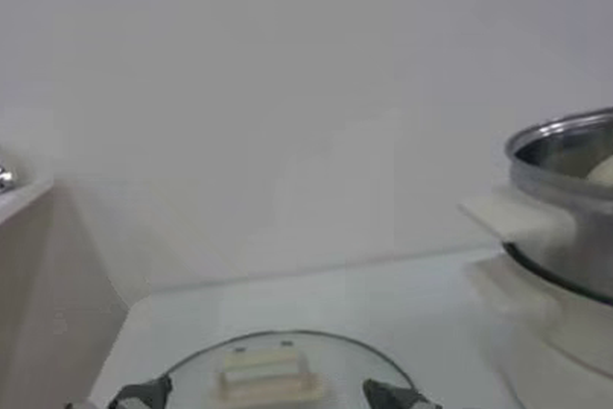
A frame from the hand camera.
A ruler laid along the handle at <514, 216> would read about 2.8 inches.
